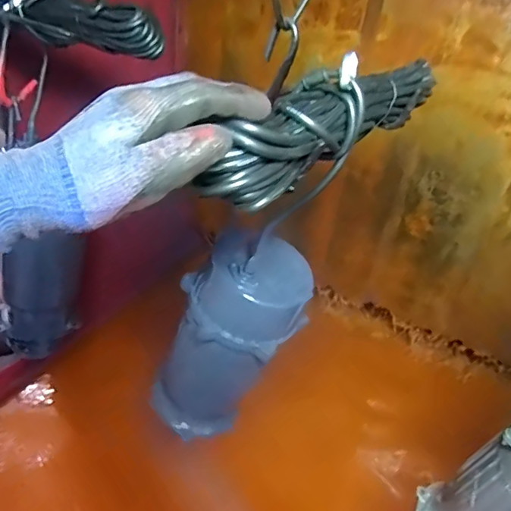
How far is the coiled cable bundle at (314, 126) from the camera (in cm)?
44.1
